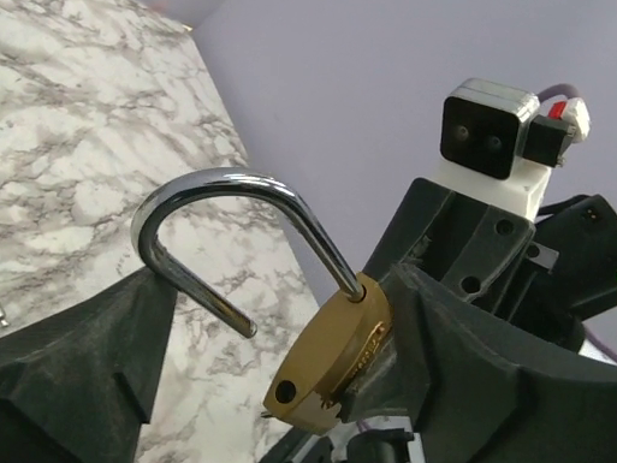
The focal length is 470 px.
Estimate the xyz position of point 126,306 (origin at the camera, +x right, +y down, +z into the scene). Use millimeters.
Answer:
(-43, 17, 110)

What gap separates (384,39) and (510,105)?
625 millimetres

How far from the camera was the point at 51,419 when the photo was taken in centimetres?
7.8

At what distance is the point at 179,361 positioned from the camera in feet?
1.643

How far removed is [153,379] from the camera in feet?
0.429

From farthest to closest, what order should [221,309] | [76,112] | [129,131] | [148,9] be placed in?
1. [148,9]
2. [129,131]
3. [76,112]
4. [221,309]

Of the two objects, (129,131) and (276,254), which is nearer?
(129,131)

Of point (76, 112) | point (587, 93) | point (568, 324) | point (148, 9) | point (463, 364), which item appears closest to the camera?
point (463, 364)

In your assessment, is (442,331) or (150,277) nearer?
(442,331)

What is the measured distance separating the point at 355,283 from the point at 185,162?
1.872ft

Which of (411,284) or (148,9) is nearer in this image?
(411,284)

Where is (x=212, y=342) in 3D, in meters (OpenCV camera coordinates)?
(-0.113, 0.130, 0.557)

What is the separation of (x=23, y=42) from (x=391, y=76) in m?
0.539

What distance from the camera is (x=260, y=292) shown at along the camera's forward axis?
0.695 m

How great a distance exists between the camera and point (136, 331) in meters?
0.117

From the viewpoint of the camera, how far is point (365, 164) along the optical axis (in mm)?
817

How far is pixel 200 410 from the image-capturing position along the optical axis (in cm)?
49.3

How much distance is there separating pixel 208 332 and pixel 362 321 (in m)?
0.430

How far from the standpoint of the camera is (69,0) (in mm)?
618

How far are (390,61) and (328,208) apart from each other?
272 mm

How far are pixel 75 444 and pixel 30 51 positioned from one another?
1.840 ft

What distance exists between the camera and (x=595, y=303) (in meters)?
0.263

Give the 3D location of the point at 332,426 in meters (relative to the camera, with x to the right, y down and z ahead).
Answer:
(0.009, 0.072, 0.175)
